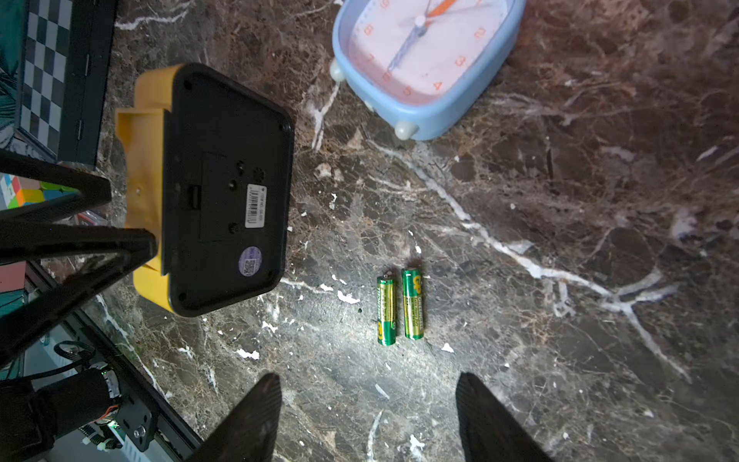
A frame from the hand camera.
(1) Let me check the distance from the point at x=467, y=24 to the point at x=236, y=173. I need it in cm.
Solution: 16.7cm
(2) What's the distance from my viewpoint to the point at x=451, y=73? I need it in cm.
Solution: 14.4cm
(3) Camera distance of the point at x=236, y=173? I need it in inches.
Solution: 7.2in
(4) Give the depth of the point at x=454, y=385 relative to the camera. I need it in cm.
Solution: 19.0cm
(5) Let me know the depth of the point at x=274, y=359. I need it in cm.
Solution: 25.6cm
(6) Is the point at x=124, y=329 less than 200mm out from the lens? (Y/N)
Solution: N
